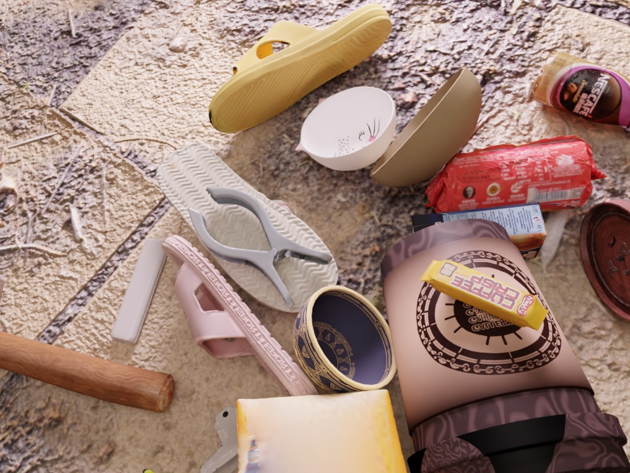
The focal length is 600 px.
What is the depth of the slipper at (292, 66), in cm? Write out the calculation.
Opposite edges: (209, 120), (384, 9)
True size parallel to the image plane ≈ 26.3 cm
Size in the image = √((384 − 209)² + (120 − 9)²) = 207 px
Depth = focal length × true size ÷ size in the image = 600 × 26.3 ÷ 207 = 76.2 cm
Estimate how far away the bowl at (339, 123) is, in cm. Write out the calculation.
Opposite edges: (301, 127), (395, 127)
True size parallel to the image plane ≈ 11.2 cm
Size in the image = 395 − 301 = 94 px
Depth = focal length × true size ÷ size in the image = 600 × 11.2 ÷ 94 = 71.5 cm
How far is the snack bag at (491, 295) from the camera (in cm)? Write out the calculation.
Opposite edges: (427, 267), (544, 318)
True size parallel to the image plane ≈ 10.4 cm
Size in the image = √((544 − 427)² + (318 − 267)²) = 128 px
Depth = focal length × true size ÷ size in the image = 600 × 10.4 ÷ 128 = 48.8 cm
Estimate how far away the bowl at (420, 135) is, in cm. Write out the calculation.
Opposite edges: (477, 79), (383, 185)
True size parallel to the image plane ≈ 15.6 cm
Size in the image = √((477 − 383)² + (185 − 79)²) = 142 px
Depth = focal length × true size ÷ size in the image = 600 × 15.6 ÷ 142 = 65.9 cm
